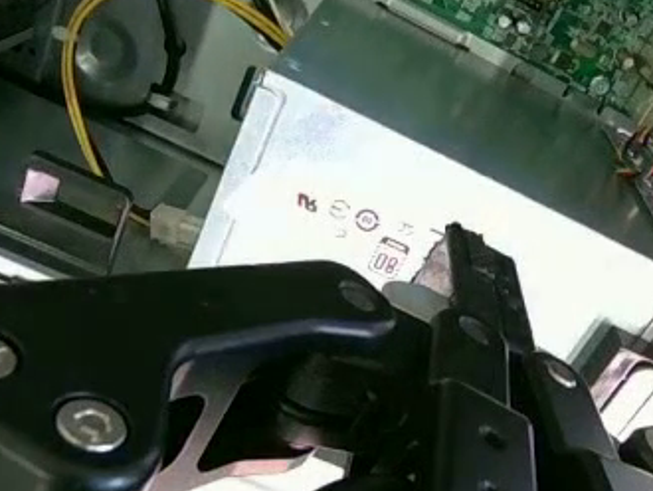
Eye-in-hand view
**Question:** What depth would a depth sensor at the camera report for the grey power supply at pixel (434, 137)? A rough figure will do. Spell it out.
**Answer:** Twenty-two centimetres

**Question:** What depth would a depth sensor at the camera report for pixel (309, 195)? A rough figure will do. Spell it out.
**Answer:** Twenty-two centimetres

**Question:** What depth would a depth sensor at the camera report for pixel (147, 232)? A rough figure will do. Spell it out.
**Answer:** Thirty centimetres

**Question:** What depth would a depth sensor at the camera report for pixel (291, 301)? A rough figure will do. Spell it out.
**Answer:** Eleven centimetres

**Question:** What depth would a depth sensor at the camera report for pixel (137, 173)? A rough figure will do. Spell it out.
**Answer:** Thirty-five centimetres

